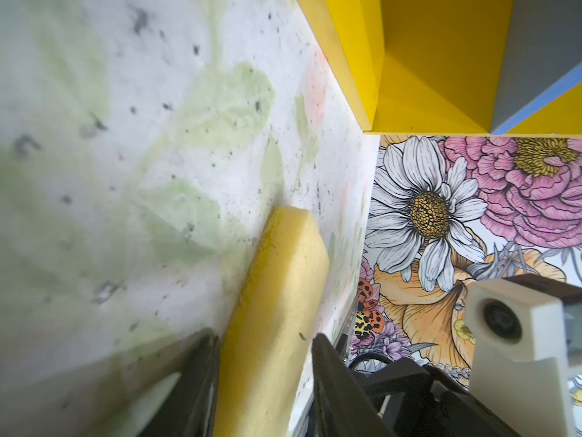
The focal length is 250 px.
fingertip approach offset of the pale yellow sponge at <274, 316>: 0.012 meters.
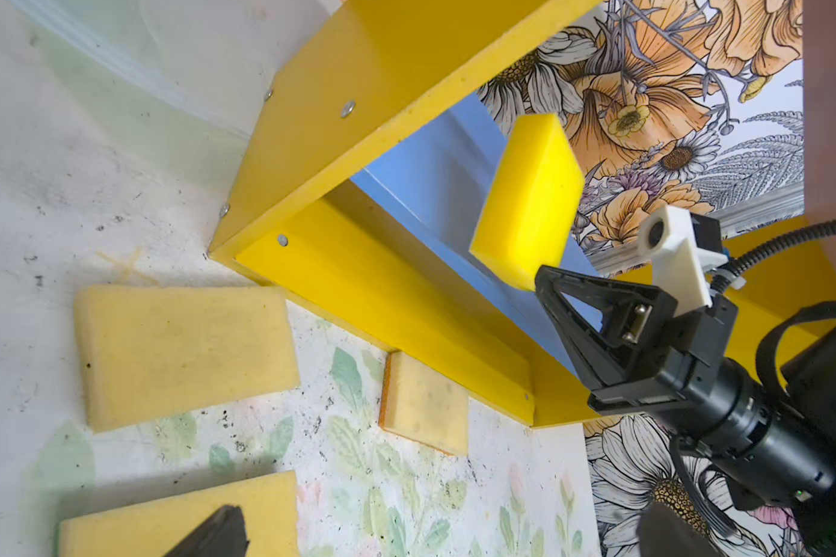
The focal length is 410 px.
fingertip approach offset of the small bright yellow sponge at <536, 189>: 0.172 meters.
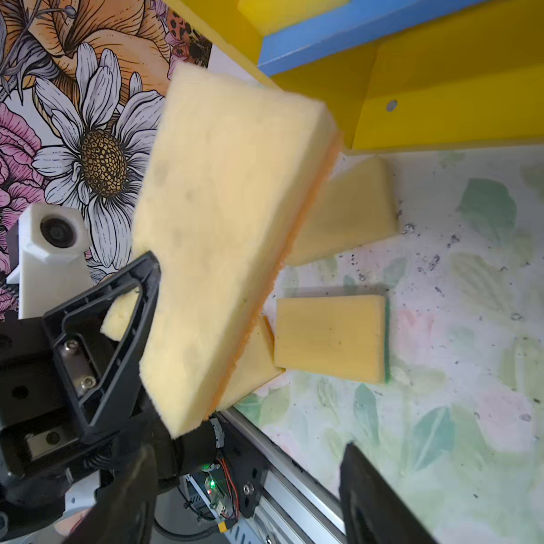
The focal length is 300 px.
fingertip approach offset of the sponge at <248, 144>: 0.040 meters.
